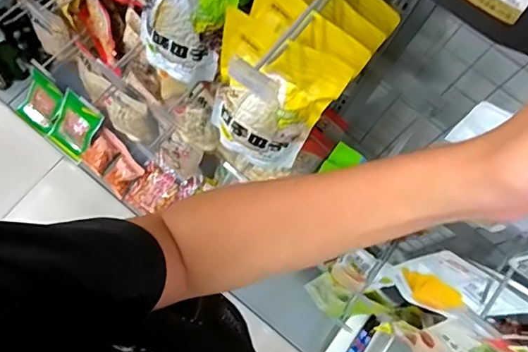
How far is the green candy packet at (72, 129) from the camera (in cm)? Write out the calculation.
Edge pixels: (88, 102), (60, 148)
True span ≈ 17.3 cm
Span in the image = √((88 - 60)² + (148 - 102)²) = 54 px
Focal length ≈ 480 px
Depth = focal length × true span / span in the image = 480 × 17.3 / 54 = 153.8 cm
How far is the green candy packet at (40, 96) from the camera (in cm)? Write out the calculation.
Edge pixels: (33, 67), (46, 134)
True span ≈ 22.6 cm
Span in the image = √((46 - 33)² + (134 - 67)²) = 68 px
Depth = focal length × true span / span in the image = 480 × 22.6 / 68 = 159.5 cm
